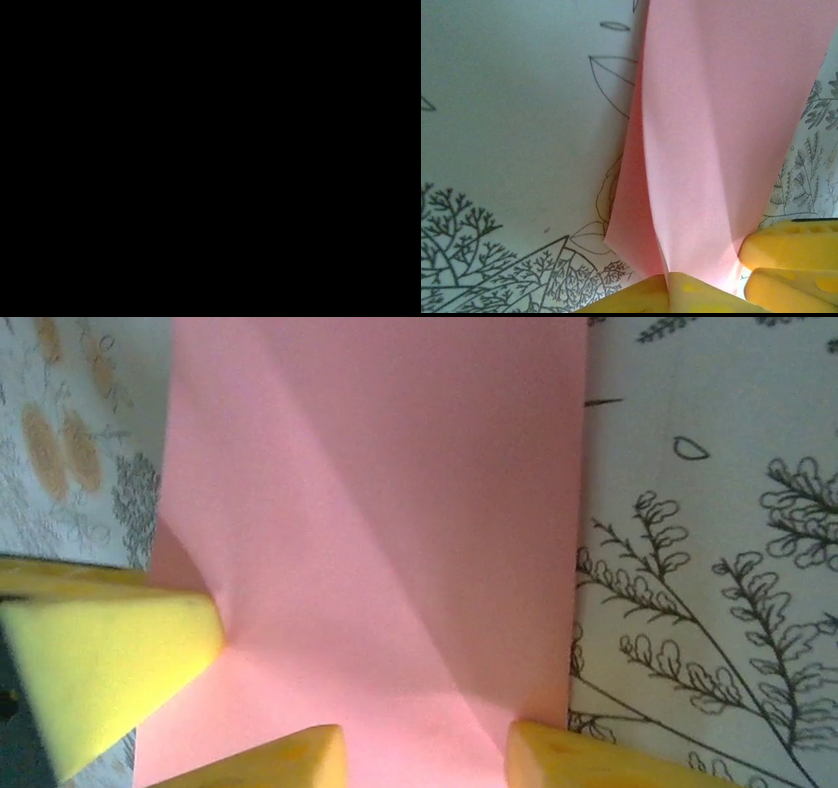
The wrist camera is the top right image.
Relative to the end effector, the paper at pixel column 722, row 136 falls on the right.
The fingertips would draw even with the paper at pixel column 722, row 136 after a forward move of 3.4 cm.
